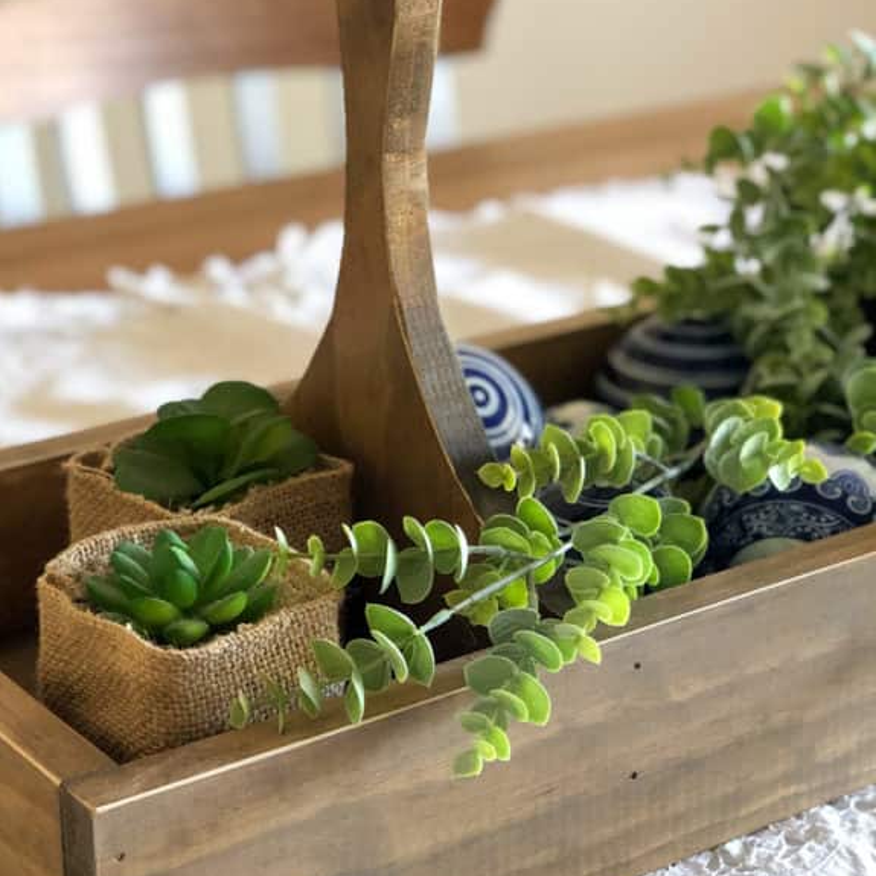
Between the faux greenery plant at (544, 558) and the chair backrest slat at (163, 64), the greater distance from the camera belongs to the chair backrest slat.
Of the striped blue ceramic ball at (672, 361) and the burlap planter pot at (157, 674), the camera is closer to the burlap planter pot.
Along the camera's viewing axis, the curved wooden handle at (389, 241) is one thousand one hundred nine millimetres out.
The spot at pixel (840, 585) lies at roughly one thousand eighty-eight millimetres from the camera.
The Euclidean distance from the burlap planter pot at (157, 674) to the striped blue ceramic ball at (672, 361) measures three hundred eighty millimetres.
The spot at pixel (121, 281) is at a depth of one thousand six hundred fifty-seven millimetres.
